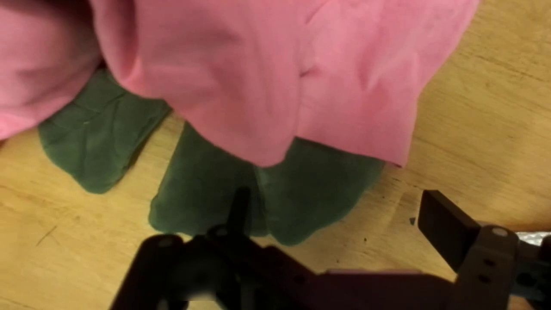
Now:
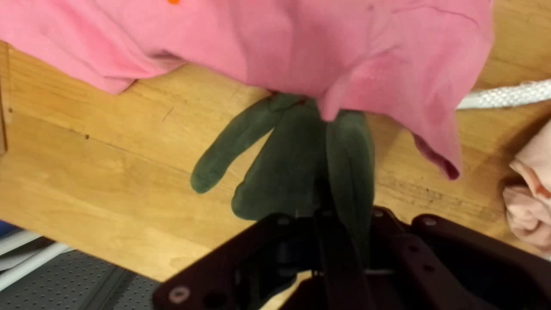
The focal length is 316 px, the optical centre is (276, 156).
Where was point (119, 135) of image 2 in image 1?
out of view
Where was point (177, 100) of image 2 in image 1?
[64, 215]
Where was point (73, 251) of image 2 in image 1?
out of view
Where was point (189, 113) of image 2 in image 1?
[83, 236]
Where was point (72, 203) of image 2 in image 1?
out of view
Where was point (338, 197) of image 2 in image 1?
on the gripper
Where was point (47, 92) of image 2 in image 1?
out of view
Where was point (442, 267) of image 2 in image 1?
on the gripper
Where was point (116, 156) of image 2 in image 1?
out of view
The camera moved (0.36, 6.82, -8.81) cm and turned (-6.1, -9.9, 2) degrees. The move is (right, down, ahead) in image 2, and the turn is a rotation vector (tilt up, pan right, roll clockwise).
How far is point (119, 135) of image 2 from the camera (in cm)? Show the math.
Same point in image 1: out of view, so can't triangulate
Depth by eye ~ 31.1 cm
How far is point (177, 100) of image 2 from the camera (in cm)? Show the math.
Same point in image 1: (64, 215)
Lens distortion: small
With the camera's turn undone = (64, 215) rotated by (6.1, 9.9, -2) degrees = (139, 183)
Parallax in y = 183 - 100 = 83 px
Pixels from centre = 183 - 156 = 27 px
Depth = (focal length * move down - pixels from centre * move ahead) / parallax = (316 * 6.82 - 27 * (-8.81)) / 83 = (2155.12 - (-237.87)) / 83 = 2392.99 / 83 = 28.8 cm
